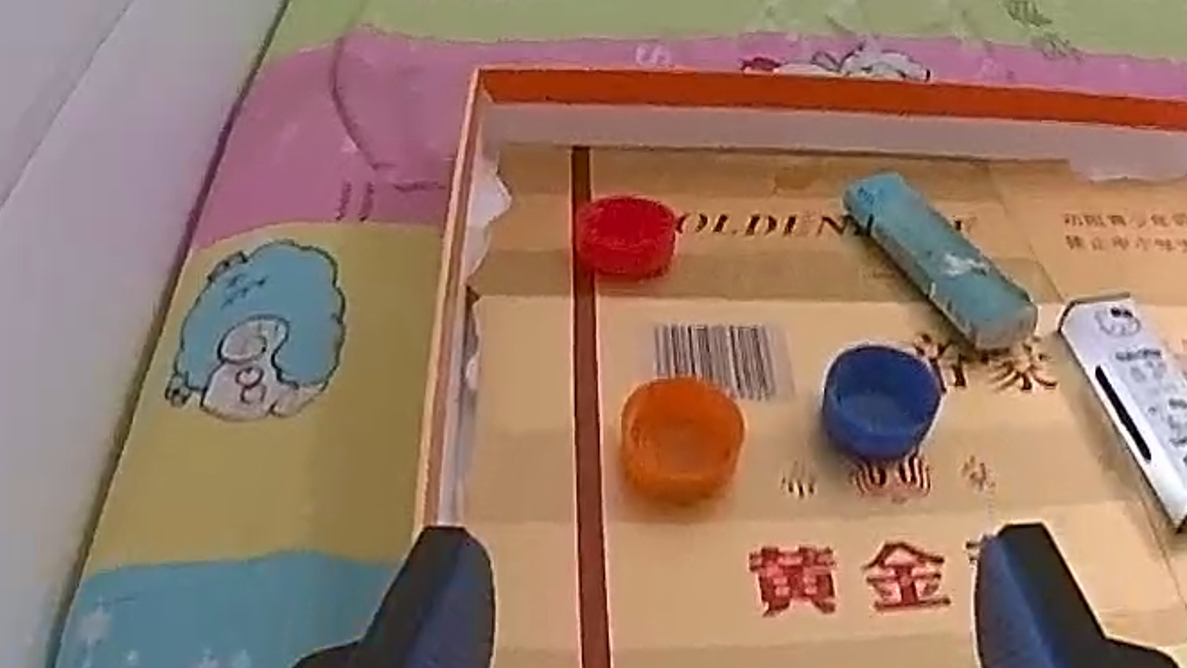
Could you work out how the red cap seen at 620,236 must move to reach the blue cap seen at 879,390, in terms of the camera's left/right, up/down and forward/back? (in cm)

right: 7, then down: 4, then back: 3

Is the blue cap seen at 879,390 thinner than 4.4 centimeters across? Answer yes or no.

yes

